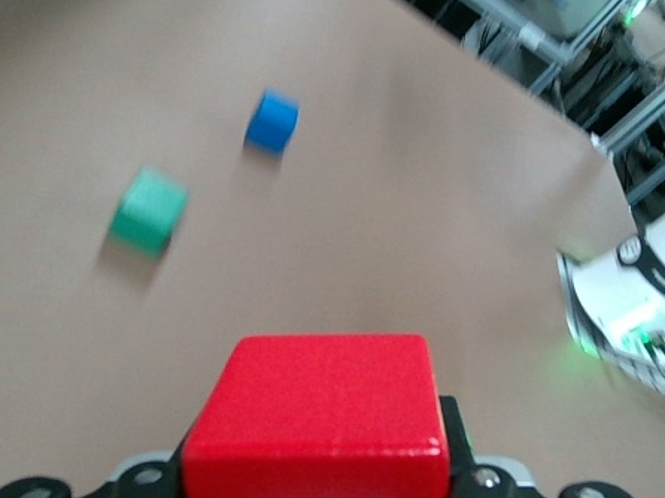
**Is the blue block at <272, 125>'s width under 10 centimeters?**
Yes

**In this picture, how far from the camera is the blue block at <272, 125>?**
Roughly 71.7 centimeters

**How far does the blue block at <272, 125> extend at its longest?**
Roughly 7.4 centimeters

